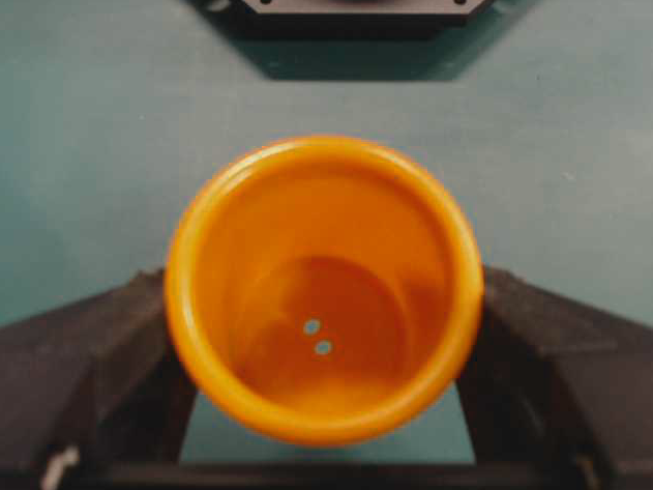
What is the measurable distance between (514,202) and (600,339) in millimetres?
144

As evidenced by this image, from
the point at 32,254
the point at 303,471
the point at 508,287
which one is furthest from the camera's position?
the point at 32,254

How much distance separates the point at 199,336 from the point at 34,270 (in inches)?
5.18

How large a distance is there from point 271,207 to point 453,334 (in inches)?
1.84

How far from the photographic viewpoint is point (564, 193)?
22.9 cm

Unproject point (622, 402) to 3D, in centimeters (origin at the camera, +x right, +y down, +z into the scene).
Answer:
(3.4, 1.8, 7.7)

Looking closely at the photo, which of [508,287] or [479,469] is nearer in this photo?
[479,469]

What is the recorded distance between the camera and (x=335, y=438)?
104mm

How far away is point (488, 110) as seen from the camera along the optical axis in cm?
24.4

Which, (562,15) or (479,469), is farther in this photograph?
(562,15)

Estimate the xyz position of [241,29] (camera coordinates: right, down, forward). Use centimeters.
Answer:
(-3.4, -8.5, 26.0)

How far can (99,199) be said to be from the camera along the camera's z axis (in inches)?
8.99

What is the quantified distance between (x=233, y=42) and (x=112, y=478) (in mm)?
209

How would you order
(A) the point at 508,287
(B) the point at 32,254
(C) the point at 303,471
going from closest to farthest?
1. (C) the point at 303,471
2. (A) the point at 508,287
3. (B) the point at 32,254

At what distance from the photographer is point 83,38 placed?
0.259m

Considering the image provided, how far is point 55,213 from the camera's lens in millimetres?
226

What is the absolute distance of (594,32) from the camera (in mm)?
259

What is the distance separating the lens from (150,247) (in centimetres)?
22.1

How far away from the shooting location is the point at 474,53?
25.4 cm

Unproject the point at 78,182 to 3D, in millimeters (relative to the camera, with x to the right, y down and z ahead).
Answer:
(-88, -22, 231)

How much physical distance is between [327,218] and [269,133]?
0.104 meters

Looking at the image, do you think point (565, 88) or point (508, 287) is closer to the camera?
point (508, 287)

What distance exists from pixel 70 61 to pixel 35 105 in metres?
0.023
